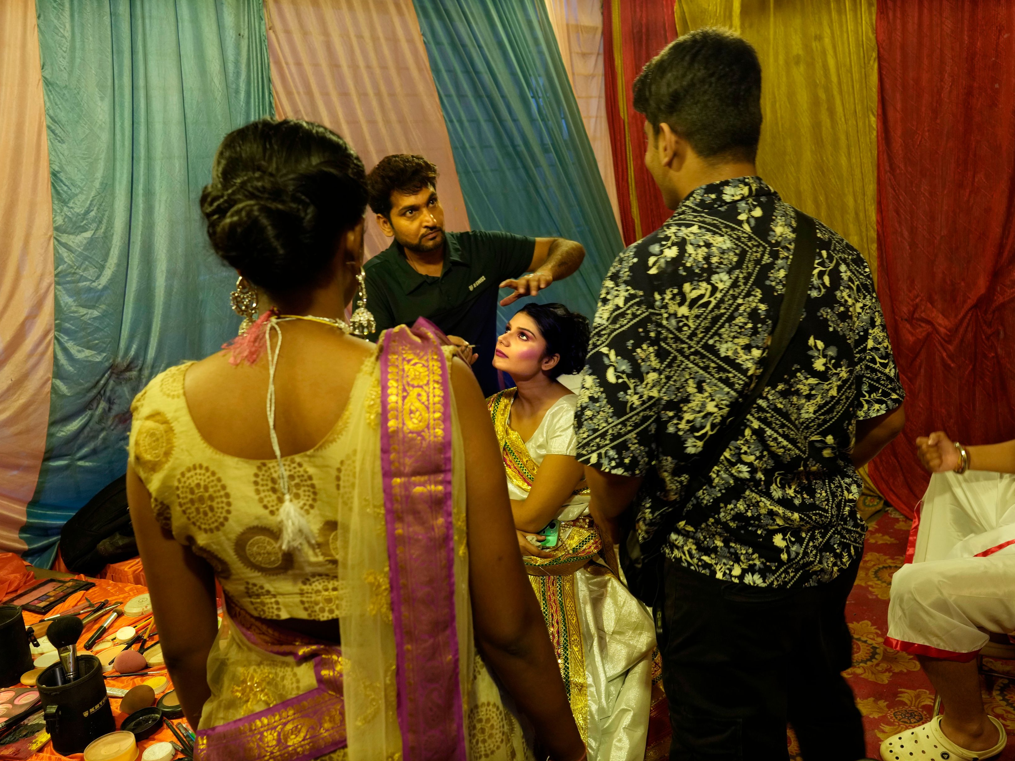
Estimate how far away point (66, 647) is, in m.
2.160
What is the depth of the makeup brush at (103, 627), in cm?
296.1
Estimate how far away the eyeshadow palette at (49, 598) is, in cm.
332.4
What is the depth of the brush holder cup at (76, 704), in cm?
218.6
